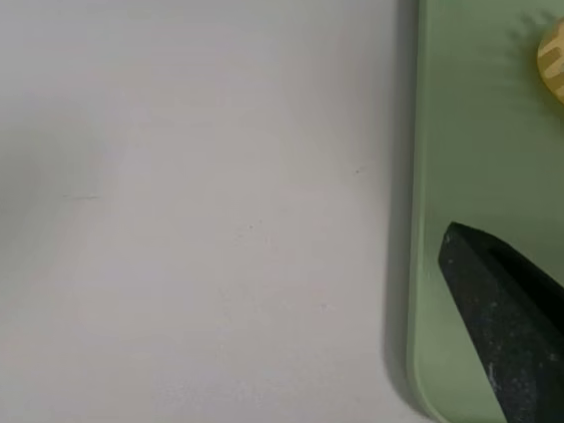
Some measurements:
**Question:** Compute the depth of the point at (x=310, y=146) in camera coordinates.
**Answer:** 12.3 inches.

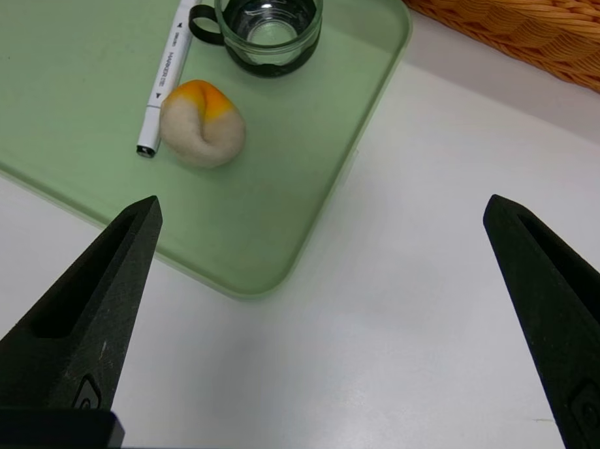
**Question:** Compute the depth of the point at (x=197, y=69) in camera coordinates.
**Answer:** 13.4 inches.

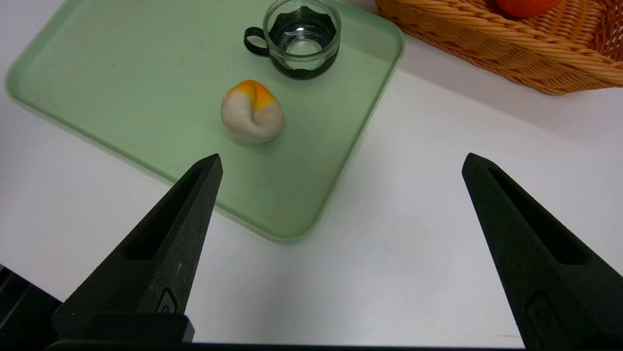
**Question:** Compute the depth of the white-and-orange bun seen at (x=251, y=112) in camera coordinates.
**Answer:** 11.6 inches.

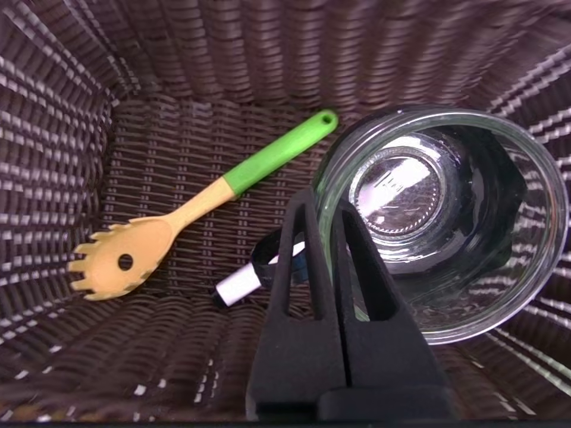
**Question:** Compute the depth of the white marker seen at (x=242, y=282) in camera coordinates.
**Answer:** 8.9 inches.

